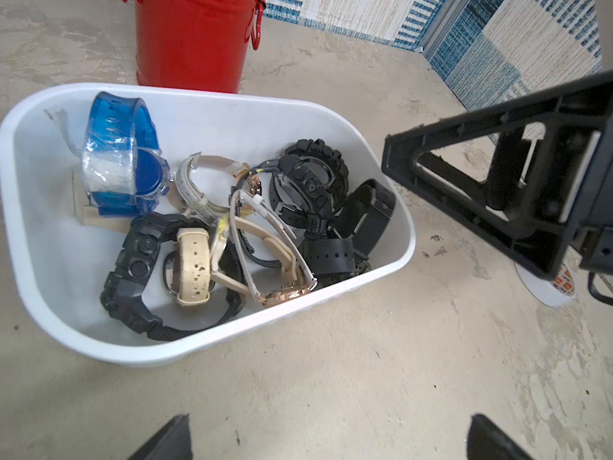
| the black watch at <153, 228> vert. offset from the tool axis, wrist cam | 0.03 m up |
| the black watch at <153, 228> forward separation from the fingertips along the gripper's axis | 0.09 m |
| side shift to align with the black watch at <153, 228> | 0.10 m left |
